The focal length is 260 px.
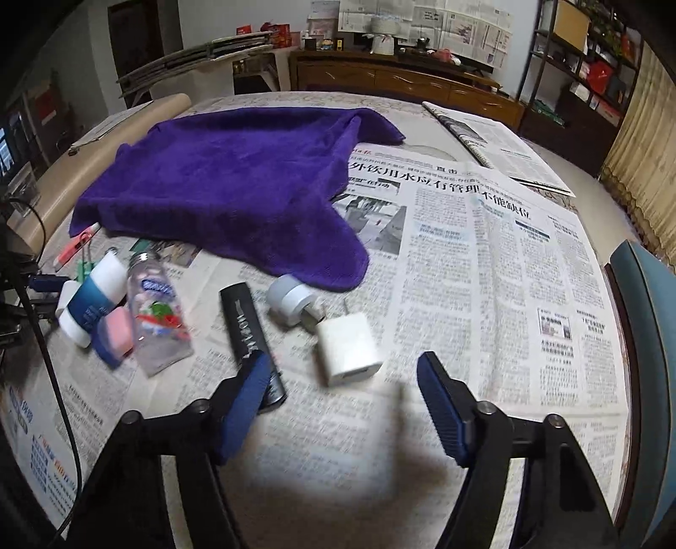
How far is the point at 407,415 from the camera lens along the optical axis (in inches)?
4.93

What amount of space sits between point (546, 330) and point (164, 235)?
0.32 metres

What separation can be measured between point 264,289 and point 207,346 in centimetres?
5.3

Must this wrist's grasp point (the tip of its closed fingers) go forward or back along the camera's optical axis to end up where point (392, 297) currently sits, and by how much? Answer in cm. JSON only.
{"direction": "forward", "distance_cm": 3.6}

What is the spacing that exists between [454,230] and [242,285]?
170mm

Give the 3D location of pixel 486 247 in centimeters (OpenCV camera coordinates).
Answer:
(11.8, -3.3, 19.0)

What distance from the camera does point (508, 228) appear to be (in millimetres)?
209

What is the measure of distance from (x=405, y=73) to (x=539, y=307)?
1.99 m

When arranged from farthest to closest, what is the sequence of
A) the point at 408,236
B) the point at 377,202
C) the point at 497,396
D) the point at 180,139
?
1. the point at 180,139
2. the point at 377,202
3. the point at 408,236
4. the point at 497,396

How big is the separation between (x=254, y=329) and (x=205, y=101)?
25.06 inches

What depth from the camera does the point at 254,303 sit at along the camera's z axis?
152 mm

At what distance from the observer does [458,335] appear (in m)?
0.15

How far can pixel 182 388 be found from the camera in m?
0.13

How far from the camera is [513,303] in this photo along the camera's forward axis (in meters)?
0.17

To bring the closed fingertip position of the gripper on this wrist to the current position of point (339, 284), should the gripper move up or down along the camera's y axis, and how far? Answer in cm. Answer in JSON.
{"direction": "up", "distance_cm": 3.9}

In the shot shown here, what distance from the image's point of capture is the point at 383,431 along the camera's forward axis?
121 millimetres

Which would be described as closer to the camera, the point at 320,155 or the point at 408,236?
the point at 408,236

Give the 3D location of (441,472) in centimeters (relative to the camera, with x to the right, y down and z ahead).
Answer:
(5.3, 9.9, 10.6)

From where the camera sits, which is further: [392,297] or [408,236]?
[408,236]

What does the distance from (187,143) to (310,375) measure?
366 millimetres

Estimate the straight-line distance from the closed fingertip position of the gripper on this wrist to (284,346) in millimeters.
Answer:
39

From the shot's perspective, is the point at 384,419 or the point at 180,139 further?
the point at 180,139

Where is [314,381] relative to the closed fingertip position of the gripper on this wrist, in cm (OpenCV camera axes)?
(-1.7, 1.5, 0.6)

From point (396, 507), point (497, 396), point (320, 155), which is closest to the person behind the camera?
point (396, 507)

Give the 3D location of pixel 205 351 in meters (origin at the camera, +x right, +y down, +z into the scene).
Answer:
(-0.084, 0.039, 0.140)

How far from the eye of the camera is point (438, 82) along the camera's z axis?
1349 mm

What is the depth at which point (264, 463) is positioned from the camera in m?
0.11
